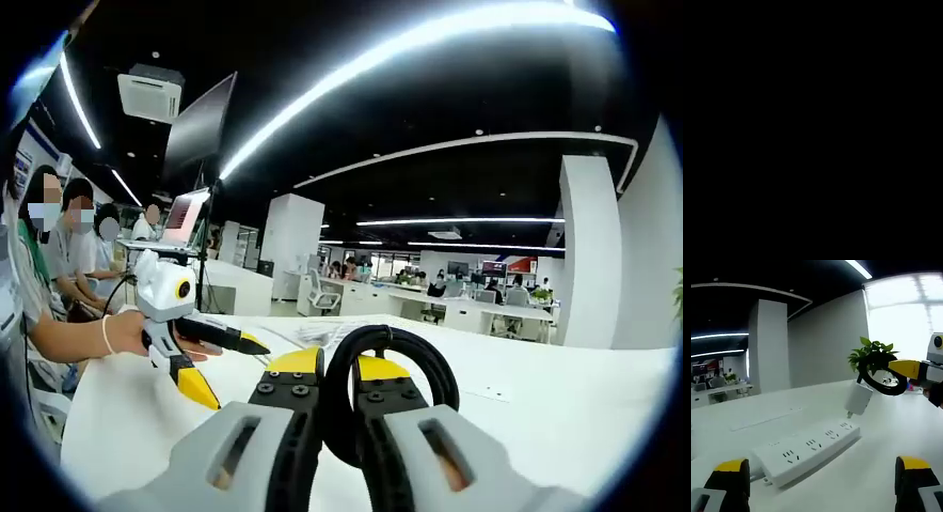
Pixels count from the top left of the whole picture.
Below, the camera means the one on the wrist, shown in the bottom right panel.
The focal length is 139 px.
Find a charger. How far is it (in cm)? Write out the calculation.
Pixel: (859, 400)
Opposite edges: (847, 397), (867, 405)
Size in the image = √((867 - 847)² + (405 - 397)²) = 22 px
Real size ≈ 3.5 cm
Depth = focal length × real size / size in the image = 139 × 3.5 / 22 = 22.1 cm
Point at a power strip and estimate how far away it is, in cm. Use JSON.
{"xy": [806, 452], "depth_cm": 19.2}
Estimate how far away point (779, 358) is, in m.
2.73
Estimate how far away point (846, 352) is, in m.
2.56
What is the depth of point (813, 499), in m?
0.13
